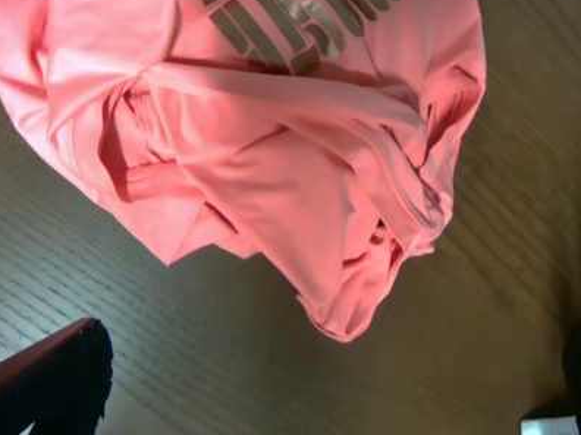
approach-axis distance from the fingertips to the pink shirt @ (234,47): 0.192 meters
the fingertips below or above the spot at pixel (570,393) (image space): Above
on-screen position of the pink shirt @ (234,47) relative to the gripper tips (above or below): Above
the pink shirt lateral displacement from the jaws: 0.051 meters to the left
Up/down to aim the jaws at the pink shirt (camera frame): Up
